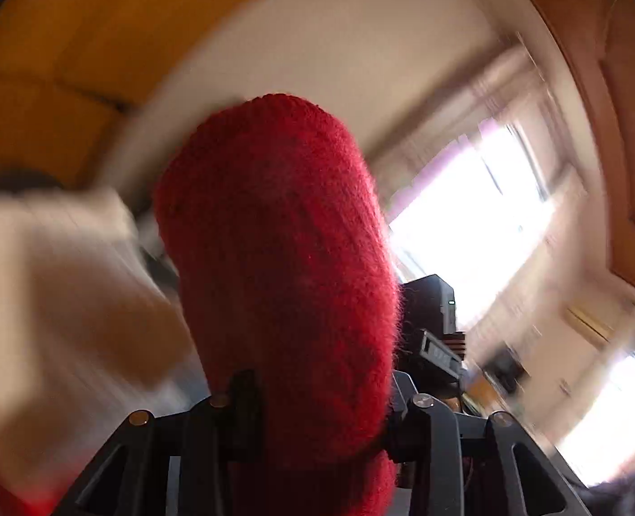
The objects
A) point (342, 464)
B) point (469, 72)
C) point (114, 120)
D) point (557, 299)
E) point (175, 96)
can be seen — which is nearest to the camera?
point (342, 464)

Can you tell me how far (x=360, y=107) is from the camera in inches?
49.15

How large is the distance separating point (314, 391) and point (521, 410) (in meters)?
3.515

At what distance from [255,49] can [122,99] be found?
25.34 inches

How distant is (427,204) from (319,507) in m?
1.752

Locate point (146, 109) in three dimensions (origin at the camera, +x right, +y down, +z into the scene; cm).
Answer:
(-81.8, -72.6, 100.8)

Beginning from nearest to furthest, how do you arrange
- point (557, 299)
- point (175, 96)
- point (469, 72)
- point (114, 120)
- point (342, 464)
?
point (342, 464)
point (114, 120)
point (175, 96)
point (469, 72)
point (557, 299)

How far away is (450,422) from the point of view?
58 mm

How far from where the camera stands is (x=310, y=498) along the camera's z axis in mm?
63

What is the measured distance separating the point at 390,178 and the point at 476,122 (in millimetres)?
837

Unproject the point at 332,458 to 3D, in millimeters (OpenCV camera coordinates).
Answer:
(4, 58, 65)

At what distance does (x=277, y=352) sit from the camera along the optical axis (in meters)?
0.076

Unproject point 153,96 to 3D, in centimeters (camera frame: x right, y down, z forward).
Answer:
(-78.1, -78.6, 98.8)

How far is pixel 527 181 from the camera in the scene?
172.7 centimetres

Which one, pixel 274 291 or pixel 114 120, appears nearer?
pixel 274 291

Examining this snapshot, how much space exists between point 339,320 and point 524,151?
2.371 meters

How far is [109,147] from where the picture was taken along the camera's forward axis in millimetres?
919

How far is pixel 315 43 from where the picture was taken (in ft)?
3.480

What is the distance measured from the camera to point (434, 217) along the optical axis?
1663mm

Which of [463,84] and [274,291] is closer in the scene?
[274,291]

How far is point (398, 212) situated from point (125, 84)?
1.379 meters

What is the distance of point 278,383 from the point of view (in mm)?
75

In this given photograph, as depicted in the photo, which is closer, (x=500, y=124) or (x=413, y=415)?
(x=413, y=415)
